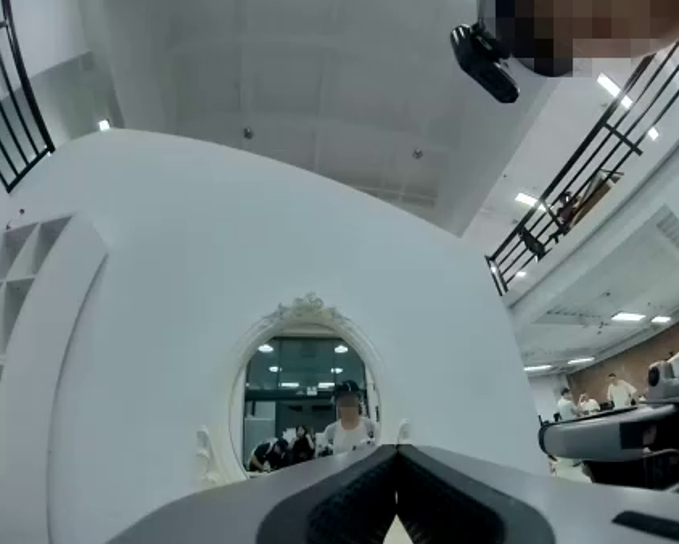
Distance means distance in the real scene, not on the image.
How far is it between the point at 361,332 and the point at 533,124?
182.16 inches

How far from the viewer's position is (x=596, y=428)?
8.3cm

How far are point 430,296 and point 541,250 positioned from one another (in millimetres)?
3039

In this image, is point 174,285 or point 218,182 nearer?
point 174,285

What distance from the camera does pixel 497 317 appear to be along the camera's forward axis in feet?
3.075

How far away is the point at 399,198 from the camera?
4791mm

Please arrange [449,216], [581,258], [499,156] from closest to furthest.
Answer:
[581,258]
[499,156]
[449,216]

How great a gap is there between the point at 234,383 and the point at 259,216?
0.732 meters

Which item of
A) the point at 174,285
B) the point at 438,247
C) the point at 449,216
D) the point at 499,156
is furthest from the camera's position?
the point at 449,216

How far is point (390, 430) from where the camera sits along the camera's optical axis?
1.949 ft

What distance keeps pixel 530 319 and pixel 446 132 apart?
10.895 ft

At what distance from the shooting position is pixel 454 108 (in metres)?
3.404

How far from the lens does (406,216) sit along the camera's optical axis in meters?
1.290

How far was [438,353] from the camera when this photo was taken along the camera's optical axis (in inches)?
30.99

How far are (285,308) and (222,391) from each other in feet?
1.052

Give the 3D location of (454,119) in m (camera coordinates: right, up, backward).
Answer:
(1.745, 2.605, -3.535)

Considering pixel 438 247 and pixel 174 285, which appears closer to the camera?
pixel 174 285

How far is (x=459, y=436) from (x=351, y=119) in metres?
4.520

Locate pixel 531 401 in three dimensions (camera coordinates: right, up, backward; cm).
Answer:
(76.8, -50.4, -68.8)

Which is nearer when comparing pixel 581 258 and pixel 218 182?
pixel 218 182

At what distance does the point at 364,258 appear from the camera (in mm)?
1031

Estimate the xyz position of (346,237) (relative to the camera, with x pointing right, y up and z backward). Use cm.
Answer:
(3.0, 15.5, -110.3)

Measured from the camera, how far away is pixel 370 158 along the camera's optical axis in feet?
14.187
